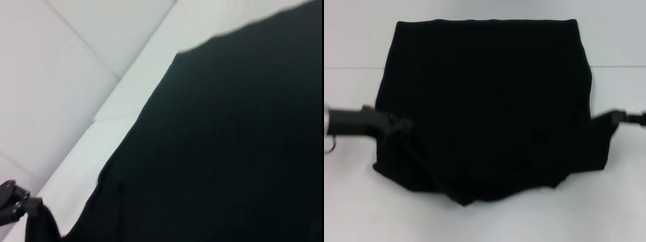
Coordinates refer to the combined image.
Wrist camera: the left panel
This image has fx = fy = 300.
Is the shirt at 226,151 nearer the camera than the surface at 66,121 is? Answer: Yes
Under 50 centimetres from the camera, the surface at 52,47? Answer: No
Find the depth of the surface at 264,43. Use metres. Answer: 0.559 metres
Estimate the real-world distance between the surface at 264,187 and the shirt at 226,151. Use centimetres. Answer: 9.1 centimetres
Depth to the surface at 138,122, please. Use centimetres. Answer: 68.8 centimetres
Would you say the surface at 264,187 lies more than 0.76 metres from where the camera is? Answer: No
